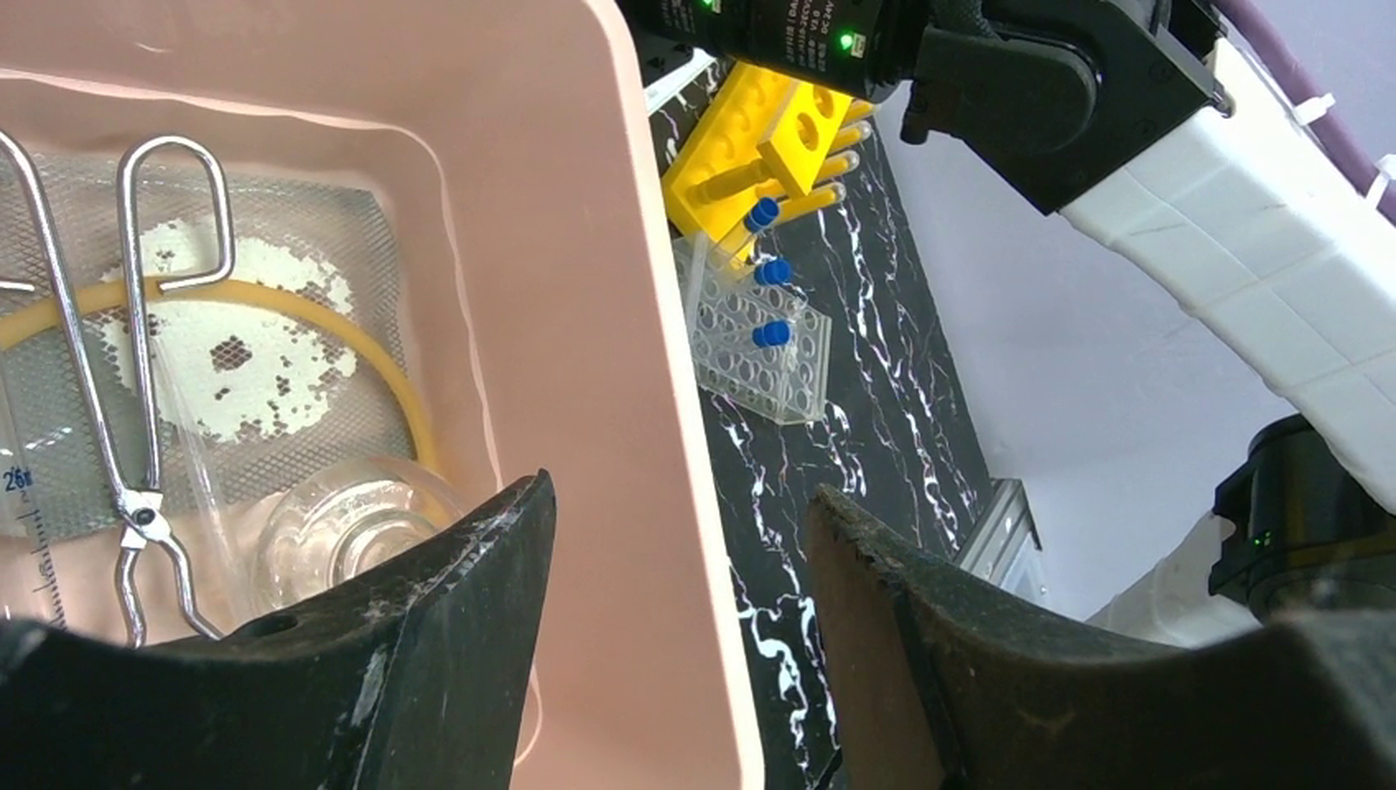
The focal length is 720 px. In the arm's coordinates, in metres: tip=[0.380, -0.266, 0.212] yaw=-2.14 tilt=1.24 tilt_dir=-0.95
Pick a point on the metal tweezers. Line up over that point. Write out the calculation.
Metal tweezers: at (137, 497)
Where the gripper would land: (384, 510)
Gap right in the picture: about -0.066 m
Gap up in the picture: about 0.003 m
Picture right, in the arm's axes = (cos(yaw), sin(yaw)) = (cos(-2.14), sin(-2.14)) = (-0.539, -0.842)
Picture up, in the arm's axes = (-sin(yaw), cos(yaw)) = (0.842, -0.539)
Move = gap right * picture right + gap up * picture up = -0.066 * (-0.539, -0.842) + 0.003 * (0.842, -0.539) = (0.038, 0.054) m
Goal = tip + move = (0.380, -0.266) + (0.038, 0.054) = (0.418, -0.212) m
Distance to move = sqrt(0.038^2 + 0.054^2) = 0.066 m
Lined up before moving (within 0.02 m)? 0.066 >= 0.02, so no
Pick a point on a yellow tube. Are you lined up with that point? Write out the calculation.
Yellow tube: at (109, 300)
Where the gripper would land: (384, 510)
Gap right in the picture: about -0.080 m
Gap up in the picture: about 0.062 m
Picture right, in the arm's axes = (cos(yaw), sin(yaw)) = (cos(-2.14), sin(-2.14)) = (-0.539, -0.842)
Picture up, in the arm's axes = (-sin(yaw), cos(yaw)) = (0.842, -0.539)
Move = gap right * picture right + gap up * picture up = -0.080 * (-0.539, -0.842) + 0.062 * (0.842, -0.539) = (0.095, 0.034) m
Goal = tip + move = (0.380, -0.266) + (0.095, 0.034) = (0.475, -0.232) m
Distance to move = sqrt(0.095^2 + 0.034^2) = 0.101 m
Lined up (within 0.02 m)? 0.101 >= 0.02, so no
